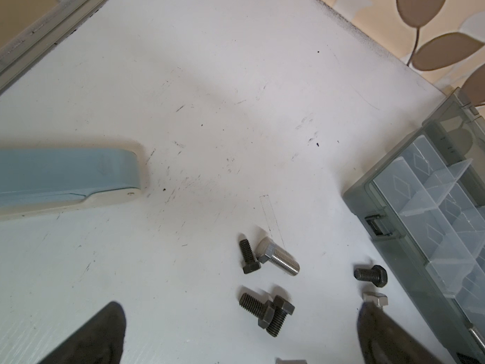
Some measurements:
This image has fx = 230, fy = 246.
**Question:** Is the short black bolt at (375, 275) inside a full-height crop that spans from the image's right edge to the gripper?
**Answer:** yes

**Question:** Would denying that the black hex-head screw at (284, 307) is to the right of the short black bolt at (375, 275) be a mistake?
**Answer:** no

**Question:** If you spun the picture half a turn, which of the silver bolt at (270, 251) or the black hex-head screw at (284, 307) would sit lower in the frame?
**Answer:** the silver bolt

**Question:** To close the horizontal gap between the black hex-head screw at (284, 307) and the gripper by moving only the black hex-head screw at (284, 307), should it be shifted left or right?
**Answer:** left

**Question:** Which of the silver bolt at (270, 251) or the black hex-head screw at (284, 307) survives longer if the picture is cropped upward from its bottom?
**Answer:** the silver bolt

